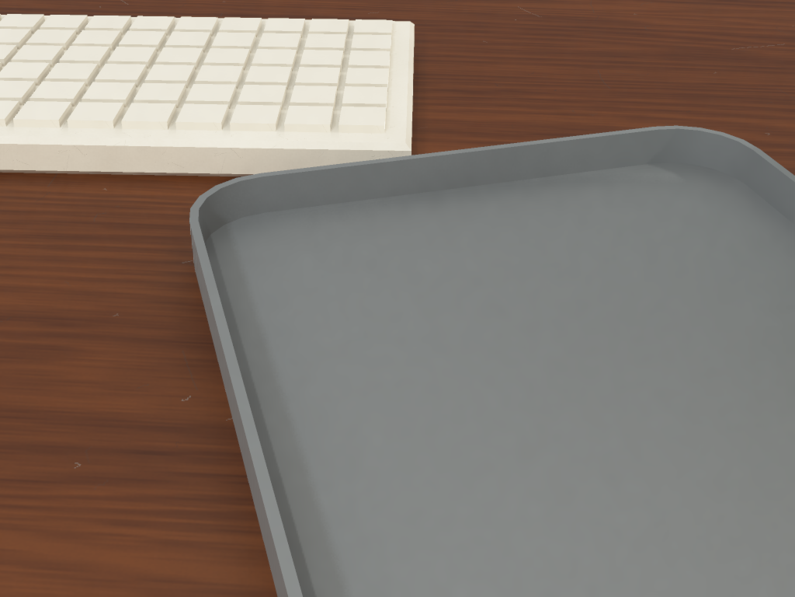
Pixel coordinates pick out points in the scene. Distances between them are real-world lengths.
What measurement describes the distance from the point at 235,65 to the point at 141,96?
45 mm

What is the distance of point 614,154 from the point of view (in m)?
0.379

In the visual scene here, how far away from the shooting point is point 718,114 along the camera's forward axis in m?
0.430

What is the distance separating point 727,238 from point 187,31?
24.4 centimetres

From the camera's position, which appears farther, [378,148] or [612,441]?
[378,148]

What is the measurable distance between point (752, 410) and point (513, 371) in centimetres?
6.0

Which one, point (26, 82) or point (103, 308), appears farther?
point (26, 82)

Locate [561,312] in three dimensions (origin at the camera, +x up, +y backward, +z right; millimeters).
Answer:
(-4, -305, 46)

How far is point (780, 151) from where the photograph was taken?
0.402m

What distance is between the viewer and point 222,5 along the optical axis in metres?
0.538

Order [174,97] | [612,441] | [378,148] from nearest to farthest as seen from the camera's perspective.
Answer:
[612,441] → [378,148] → [174,97]

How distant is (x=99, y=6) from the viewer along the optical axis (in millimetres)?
534

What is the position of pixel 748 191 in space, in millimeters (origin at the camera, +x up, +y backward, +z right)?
(36, -368, 119)

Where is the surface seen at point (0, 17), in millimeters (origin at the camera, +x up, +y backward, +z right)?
(122, -472, -173)

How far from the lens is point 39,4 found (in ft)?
1.760

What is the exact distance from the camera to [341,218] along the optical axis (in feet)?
1.146

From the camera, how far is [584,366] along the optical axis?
0.284 m

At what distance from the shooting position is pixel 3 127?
0.380 metres

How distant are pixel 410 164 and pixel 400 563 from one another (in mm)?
166

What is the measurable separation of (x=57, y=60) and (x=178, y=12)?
108 mm

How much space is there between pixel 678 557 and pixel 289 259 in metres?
0.151

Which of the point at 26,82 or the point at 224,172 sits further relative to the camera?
the point at 26,82

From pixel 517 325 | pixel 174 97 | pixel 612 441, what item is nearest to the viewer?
pixel 612 441
